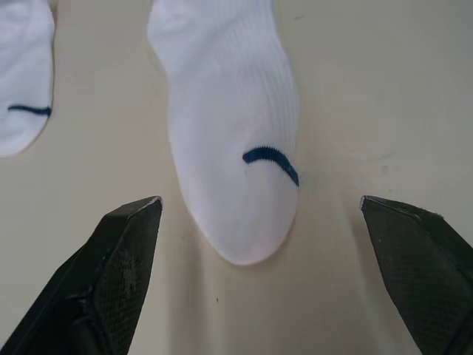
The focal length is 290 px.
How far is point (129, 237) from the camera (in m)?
0.071
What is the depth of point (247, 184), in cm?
12.9
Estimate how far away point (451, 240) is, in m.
0.065
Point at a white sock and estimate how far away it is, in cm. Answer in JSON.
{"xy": [233, 159], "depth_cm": 13.2}
